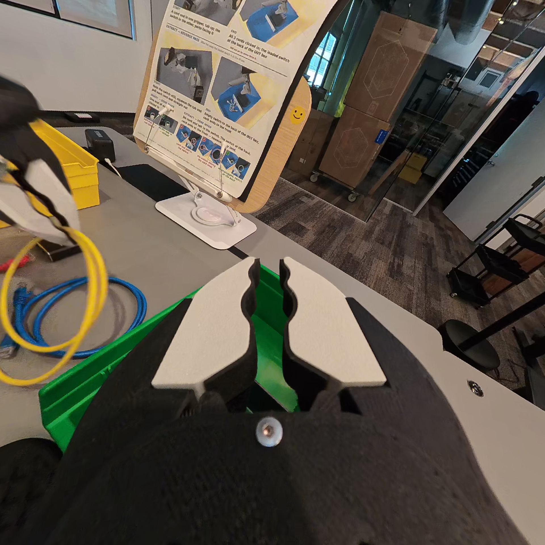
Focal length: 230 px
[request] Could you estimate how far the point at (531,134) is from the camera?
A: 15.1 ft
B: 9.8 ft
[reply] B
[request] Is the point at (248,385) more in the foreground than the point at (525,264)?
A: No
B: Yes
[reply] B
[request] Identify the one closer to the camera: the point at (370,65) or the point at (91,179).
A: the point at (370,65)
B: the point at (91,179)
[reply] B
